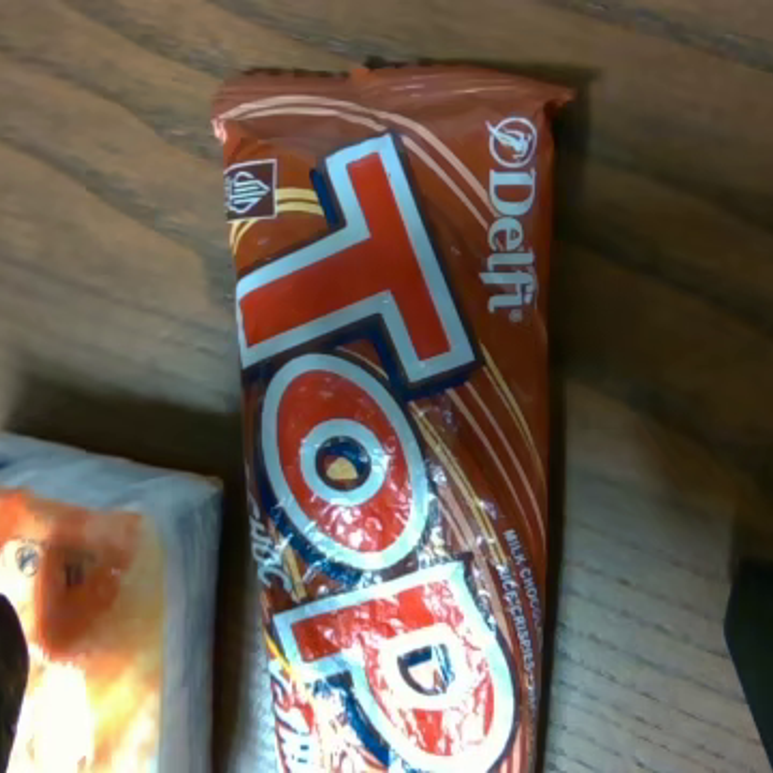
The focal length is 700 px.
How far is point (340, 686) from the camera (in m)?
0.10
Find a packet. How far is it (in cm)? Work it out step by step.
Position in the image: (387, 179)
Endpoints: (246, 417), (549, 420)
Size in pixels = √((549 − 246)² + (420 − 417)²) = 303 px
Physical size ≈ 4.3 cm
Distance = focal length × physical size ÷ size in pixels = 700 × 4.3 ÷ 303 = 9.9 cm
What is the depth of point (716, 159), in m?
0.10
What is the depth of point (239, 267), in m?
0.10
